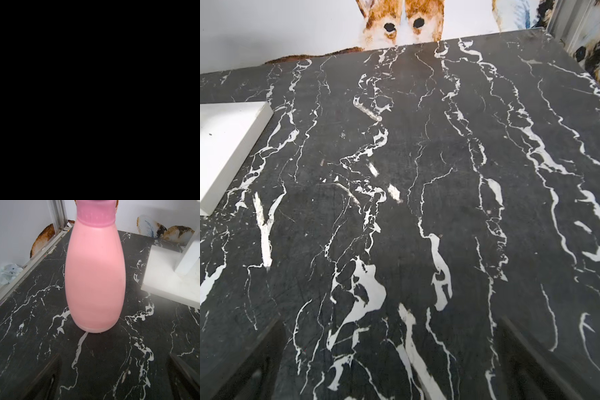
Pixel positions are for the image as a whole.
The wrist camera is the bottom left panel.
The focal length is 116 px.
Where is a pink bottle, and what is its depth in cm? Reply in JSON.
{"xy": [94, 273], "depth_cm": 9.6}
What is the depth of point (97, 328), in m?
0.157
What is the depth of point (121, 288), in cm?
12.7
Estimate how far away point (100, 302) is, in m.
0.116
